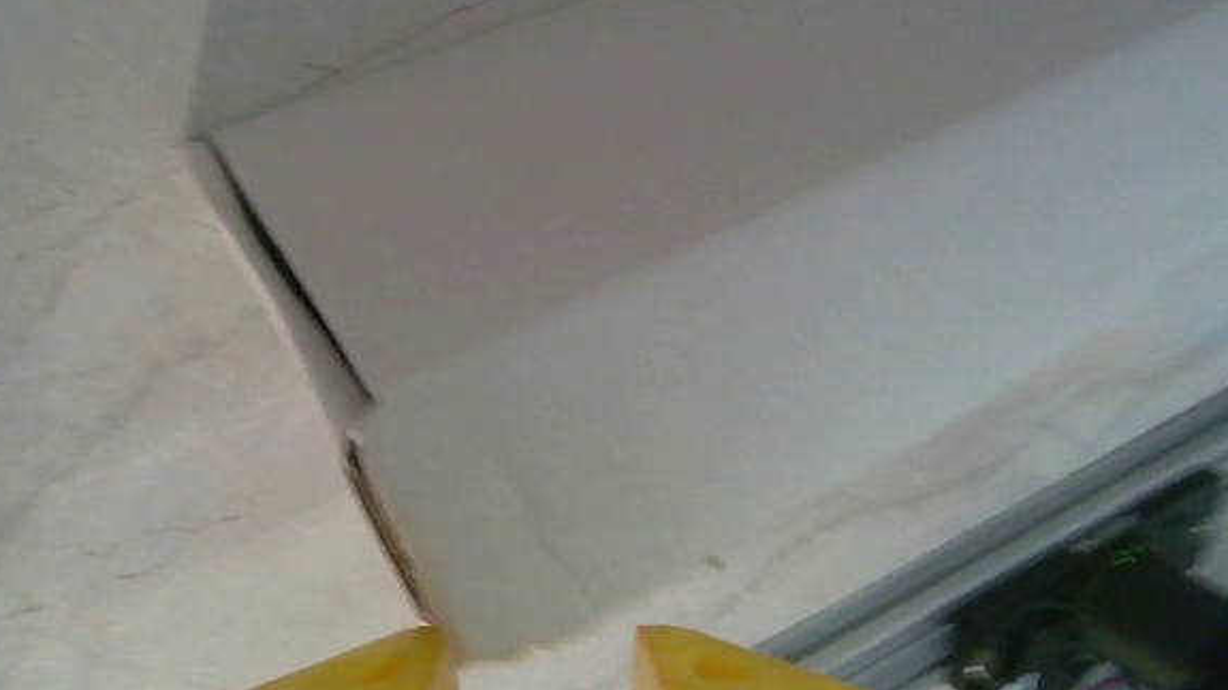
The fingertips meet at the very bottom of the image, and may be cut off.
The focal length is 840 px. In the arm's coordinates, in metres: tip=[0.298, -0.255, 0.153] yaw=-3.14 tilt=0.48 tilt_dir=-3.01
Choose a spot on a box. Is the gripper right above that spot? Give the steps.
Box: pixel (722, 330)
Spot straight below the gripper: (289, 311)
Offset right in the picture ≈ 0.041 m
Offset up in the picture ≈ 0.025 m (measured in the arm's xy plane; from this camera angle, the point appears below the landing spot)
Picture right, in the arm's axes = (cos(yaw), sin(yaw)) = (cos(-3.14), sin(-3.14)) = (-1.000, -0.002)
Picture up, in the arm's axes = (-sin(yaw), cos(yaw)) = (0.002, -1.000)
Move = offset right · picture right + offset up · picture up = 0.041 · (-1.000, -0.002) + 0.025 · (0.002, -1.000) = (-0.041, -0.025) m
Goal = tip + move = (0.298, -0.255) + (-0.041, -0.025) = (0.257, -0.280) m
Distance to move = √((-0.041)² + (-0.025)²) = 0.048 m
Lined up (within 0.02 m)? 0.048 ≥ 0.02, so no
